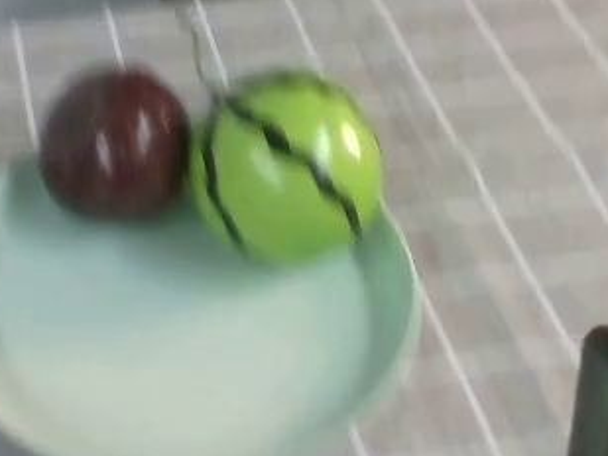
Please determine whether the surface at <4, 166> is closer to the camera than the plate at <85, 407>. nope
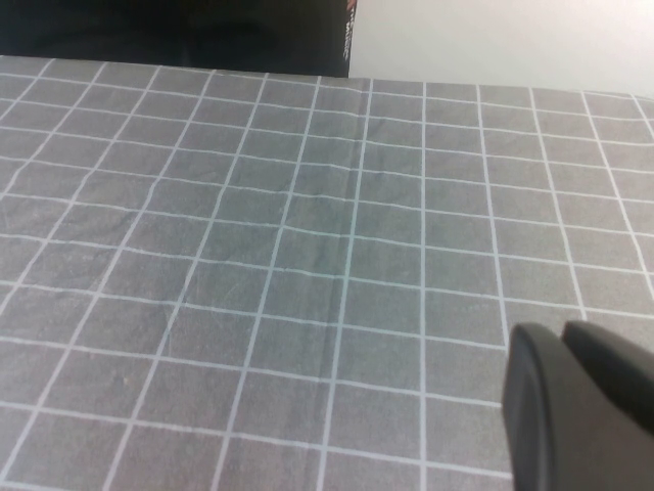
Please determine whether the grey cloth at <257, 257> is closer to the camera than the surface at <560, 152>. yep
